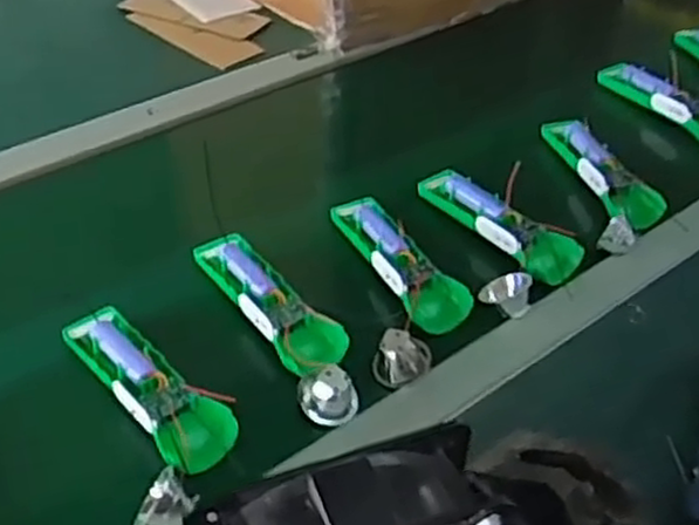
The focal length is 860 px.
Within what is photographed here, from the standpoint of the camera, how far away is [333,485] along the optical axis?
1.299ft

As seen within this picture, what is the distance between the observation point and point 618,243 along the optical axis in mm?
674

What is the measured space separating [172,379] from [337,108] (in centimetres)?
43.8

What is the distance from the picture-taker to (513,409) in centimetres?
76.5

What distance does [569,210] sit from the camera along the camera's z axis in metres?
0.77

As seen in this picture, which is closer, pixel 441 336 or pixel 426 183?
pixel 441 336

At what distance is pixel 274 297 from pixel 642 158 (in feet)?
1.33

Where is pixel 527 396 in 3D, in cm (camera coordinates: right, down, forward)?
(15.6, 11.7, 75.1)

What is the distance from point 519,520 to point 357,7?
1.784 ft

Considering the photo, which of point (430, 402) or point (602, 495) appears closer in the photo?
point (602, 495)

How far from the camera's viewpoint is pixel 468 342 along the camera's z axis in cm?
66.1

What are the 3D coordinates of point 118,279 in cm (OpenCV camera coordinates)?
(-21.2, 1.6, 80.3)

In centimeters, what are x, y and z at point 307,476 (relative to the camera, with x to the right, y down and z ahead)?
(-2.0, 9.9, 40.2)

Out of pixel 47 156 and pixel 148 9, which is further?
pixel 148 9

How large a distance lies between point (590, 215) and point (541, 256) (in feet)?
0.31

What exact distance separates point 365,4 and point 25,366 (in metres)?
0.48

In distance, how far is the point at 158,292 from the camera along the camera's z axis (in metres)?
0.78

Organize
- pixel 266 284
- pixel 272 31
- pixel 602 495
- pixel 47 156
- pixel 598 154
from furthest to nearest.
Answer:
pixel 272 31, pixel 47 156, pixel 598 154, pixel 266 284, pixel 602 495

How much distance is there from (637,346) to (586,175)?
0.17 m

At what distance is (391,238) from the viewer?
682 mm

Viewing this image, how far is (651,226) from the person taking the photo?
2.204 ft

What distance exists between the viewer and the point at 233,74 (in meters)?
0.85

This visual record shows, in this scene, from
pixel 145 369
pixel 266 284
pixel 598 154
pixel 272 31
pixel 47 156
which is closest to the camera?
pixel 145 369
